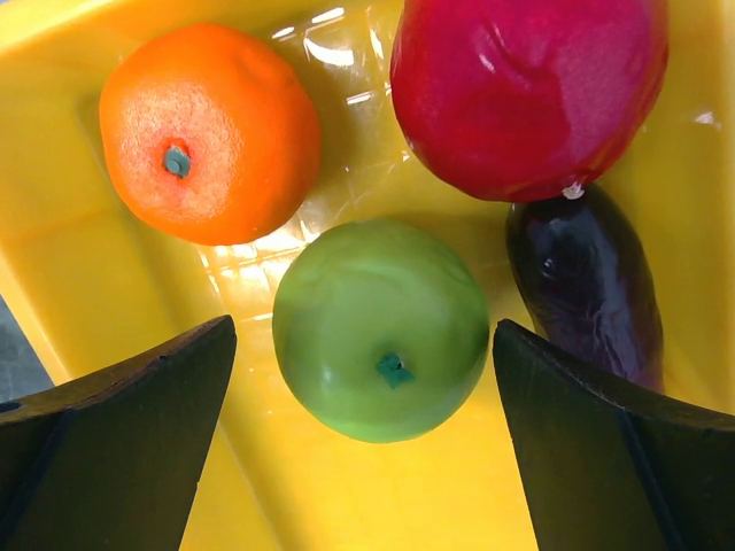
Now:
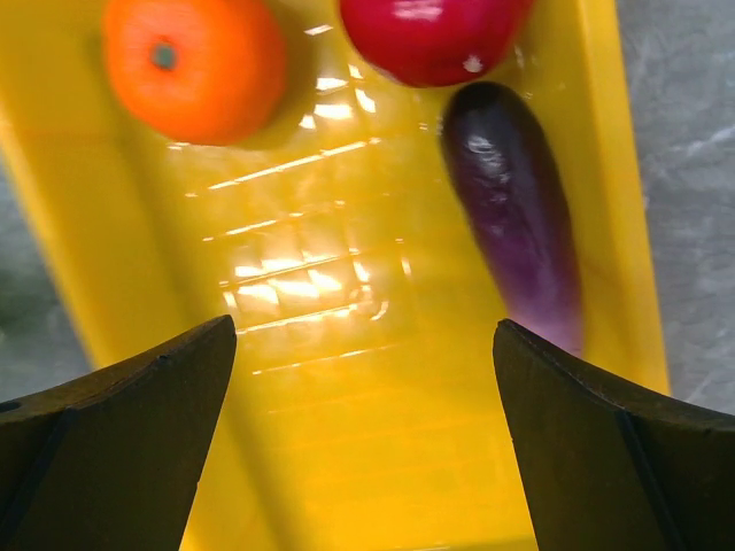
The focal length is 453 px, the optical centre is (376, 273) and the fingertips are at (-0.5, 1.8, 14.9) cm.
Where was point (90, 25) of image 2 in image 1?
[87, 83]
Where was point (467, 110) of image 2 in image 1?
[549, 220]
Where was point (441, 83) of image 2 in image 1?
[524, 200]
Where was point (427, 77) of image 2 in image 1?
[510, 199]
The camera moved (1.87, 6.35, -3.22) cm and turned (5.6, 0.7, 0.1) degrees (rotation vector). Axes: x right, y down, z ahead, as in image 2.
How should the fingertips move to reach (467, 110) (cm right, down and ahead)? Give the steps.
Match in image 1: (549, 220)
Lens distortion: small
Without the rotation = (549, 220) rotated by (-5.6, -0.7, -0.1) degrees = (542, 264)
Disparity in y = 264 - 110 = 154 px
Pixels from centre = 264 - 273 = -9 px
Depth = (focal length × move down - pixels from centre × move ahead) / disparity = (453 × 6.35 - (-9) × (-3.22)) / 154 = (2876.55 - 28.98) / 154 = 2847.57 / 154 = 18.5 cm
Right of the camera = (x - centre x) × depth / focal length = (467 - 376) × 18.5 / 453 = 3.7 cm
Down from the camera = (y - centre y) × depth / focal length = (110 - 273) × 18.5 / 453 = -6.7 cm
Offset = (right, down, depth) - fingertips = (3.7, -6.7, 18.5) - (-0.5, 1.8, 14.9) = (4.2, -8.5, 3.6) cm
Between the fingers? no
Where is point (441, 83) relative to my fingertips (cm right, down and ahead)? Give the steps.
Match in image 1: (524, 200)
Lens distortion: small
Without the rotation = (524, 200) rotated by (-5.6, -0.7, -0.1) degrees = (516, 245)
Disparity in y = 245 - 83 = 162 px
Pixels from centre = 245 - 273 = -28 px
Depth = (focal length × move down - pixels from centre × move ahead) / disparity = (453 × 6.35 - (-28) × (-3.22)) / 162 = (2876.55 - 90.16) / 162 = 2786.39 / 162 = 17.2 cm
Right of the camera = (x - centre x) × depth / focal length = (441 - 376) × 17.2 / 453 = 2.5 cm
Down from the camera = (y - centre y) × depth / focal length = (83 - 273) × 17.2 / 453 = -7.2 cm
Offset = (right, down, depth) - fingertips = (2.5, -7.2, 17.2) - (-0.5, 1.8, 14.9) = (3.0, -9.0, 2.3) cm
Between the fingers? no
